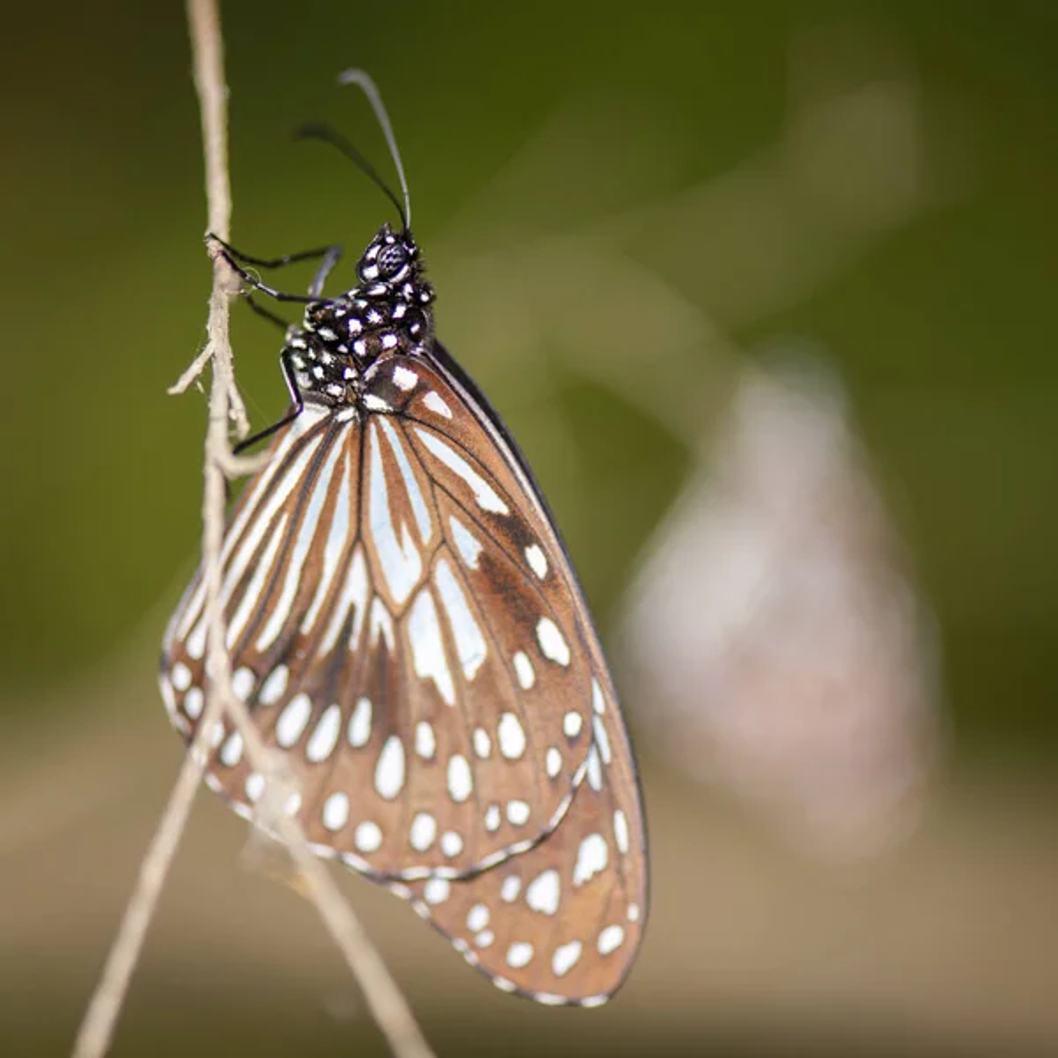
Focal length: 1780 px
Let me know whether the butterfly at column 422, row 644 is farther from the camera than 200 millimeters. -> no
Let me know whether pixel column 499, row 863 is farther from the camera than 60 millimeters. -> yes
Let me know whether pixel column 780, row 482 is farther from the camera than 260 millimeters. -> no
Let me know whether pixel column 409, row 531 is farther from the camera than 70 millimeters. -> yes
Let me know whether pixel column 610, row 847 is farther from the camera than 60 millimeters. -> yes
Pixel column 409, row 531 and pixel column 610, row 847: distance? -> 1 inch
